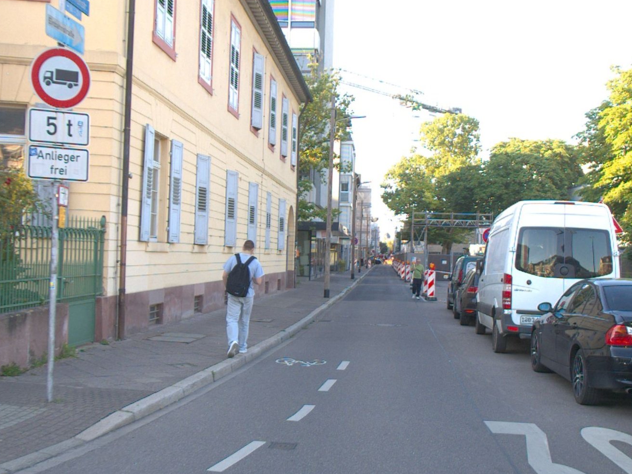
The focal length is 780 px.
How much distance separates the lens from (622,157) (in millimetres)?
51690

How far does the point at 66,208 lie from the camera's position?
12346mm

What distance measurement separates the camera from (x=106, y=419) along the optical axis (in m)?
6.94

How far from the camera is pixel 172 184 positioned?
15.9 metres

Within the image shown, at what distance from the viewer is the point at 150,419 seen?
7377 mm

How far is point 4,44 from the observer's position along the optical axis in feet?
40.0

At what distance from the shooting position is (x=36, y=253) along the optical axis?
40.2 feet

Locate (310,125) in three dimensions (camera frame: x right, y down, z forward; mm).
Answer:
(-286, -5757, 41944)

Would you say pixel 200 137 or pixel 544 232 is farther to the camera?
pixel 200 137

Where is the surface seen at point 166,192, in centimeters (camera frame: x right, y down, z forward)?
(-306, -87, 1582)

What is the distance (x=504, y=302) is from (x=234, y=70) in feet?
39.0

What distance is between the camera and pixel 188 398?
27.6 ft

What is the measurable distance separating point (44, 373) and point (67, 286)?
2384 mm

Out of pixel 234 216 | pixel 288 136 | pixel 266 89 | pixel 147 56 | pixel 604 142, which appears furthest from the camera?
pixel 604 142

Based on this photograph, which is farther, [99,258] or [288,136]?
[288,136]

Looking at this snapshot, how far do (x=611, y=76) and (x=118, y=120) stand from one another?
45288 millimetres

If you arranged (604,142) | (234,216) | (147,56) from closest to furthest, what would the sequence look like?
1. (147,56)
2. (234,216)
3. (604,142)

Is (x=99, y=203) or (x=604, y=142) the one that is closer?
(x=99, y=203)

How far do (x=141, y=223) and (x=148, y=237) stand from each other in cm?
39

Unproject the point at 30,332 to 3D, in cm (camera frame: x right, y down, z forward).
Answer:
(-360, 114, 970)

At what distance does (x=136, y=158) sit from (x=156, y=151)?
2076 mm

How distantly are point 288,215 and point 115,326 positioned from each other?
22.5 meters

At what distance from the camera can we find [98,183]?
12.6 metres
